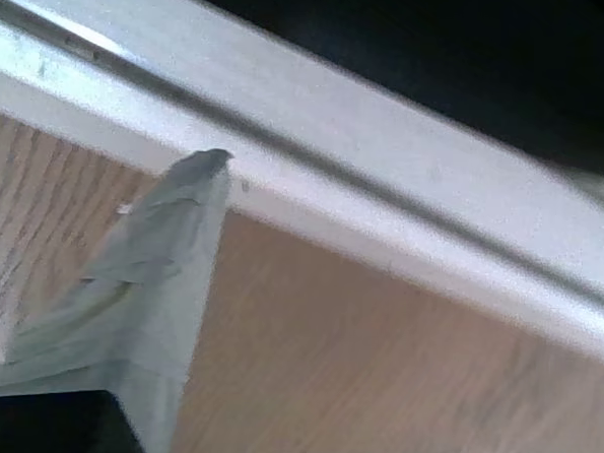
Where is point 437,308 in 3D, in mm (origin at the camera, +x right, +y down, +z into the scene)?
(83, 50, 394)

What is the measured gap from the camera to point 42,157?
28.5 centimetres

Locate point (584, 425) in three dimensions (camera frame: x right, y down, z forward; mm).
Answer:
(231, 163, 518)

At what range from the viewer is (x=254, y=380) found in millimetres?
397

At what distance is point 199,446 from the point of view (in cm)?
42.5

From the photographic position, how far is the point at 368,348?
40.4 centimetres

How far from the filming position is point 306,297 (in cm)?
36.5

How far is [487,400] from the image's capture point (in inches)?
18.37

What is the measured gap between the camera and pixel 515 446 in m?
0.51

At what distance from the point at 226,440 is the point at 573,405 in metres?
0.27

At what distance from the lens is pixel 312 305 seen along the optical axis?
0.37 meters

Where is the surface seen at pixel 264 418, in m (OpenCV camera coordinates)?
(-0.022, 0.122, 0.423)

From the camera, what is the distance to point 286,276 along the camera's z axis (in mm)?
353
